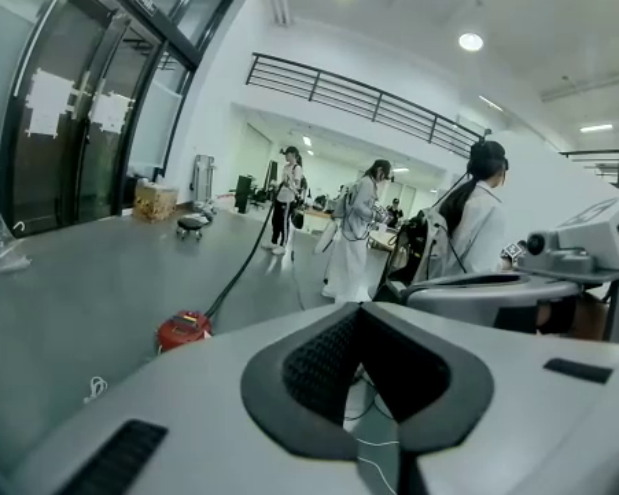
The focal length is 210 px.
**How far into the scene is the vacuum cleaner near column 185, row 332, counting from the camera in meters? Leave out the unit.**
0.90

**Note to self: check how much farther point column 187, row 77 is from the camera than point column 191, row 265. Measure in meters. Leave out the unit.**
0.44

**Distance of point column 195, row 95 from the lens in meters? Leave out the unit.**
2.84

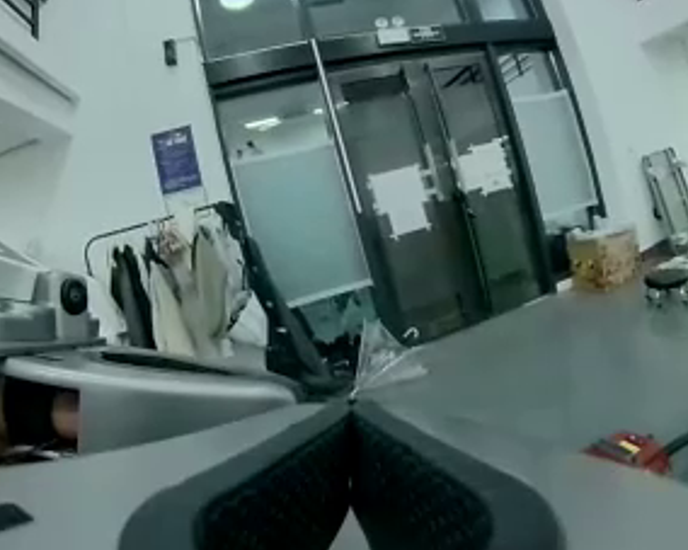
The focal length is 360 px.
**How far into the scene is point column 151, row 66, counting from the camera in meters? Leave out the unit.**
2.24

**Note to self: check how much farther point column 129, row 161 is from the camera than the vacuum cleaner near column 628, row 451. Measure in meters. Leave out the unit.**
1.50

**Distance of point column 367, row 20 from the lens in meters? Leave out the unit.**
2.82

